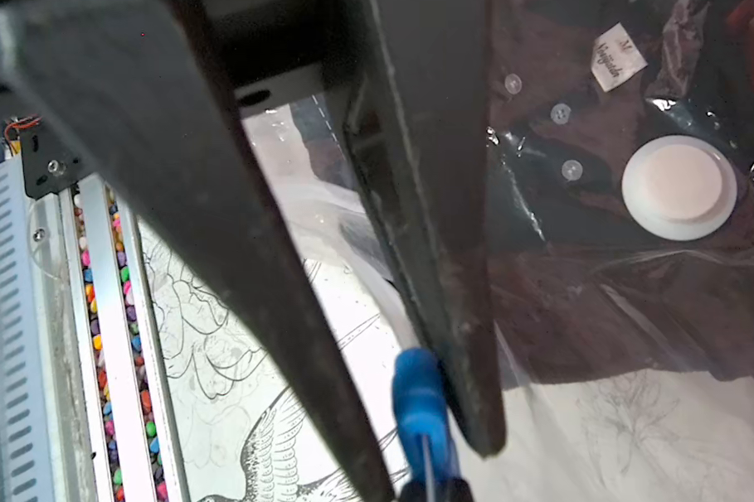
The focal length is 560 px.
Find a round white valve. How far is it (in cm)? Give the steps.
Pixel: (674, 186)
Opposite edges: (641, 226), (717, 150)
Span in pixels = √((717 - 641)² + (226 - 150)²) = 107 px
Actual span ≈ 6.2 cm
Distance = focal length · actual span / span in pixels = 560 · 6.2 / 107 = 32.4 cm
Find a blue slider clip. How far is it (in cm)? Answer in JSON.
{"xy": [419, 398], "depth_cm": 9.1}
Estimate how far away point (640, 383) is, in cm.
30.0
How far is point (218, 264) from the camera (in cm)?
7.2
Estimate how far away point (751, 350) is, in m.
0.291
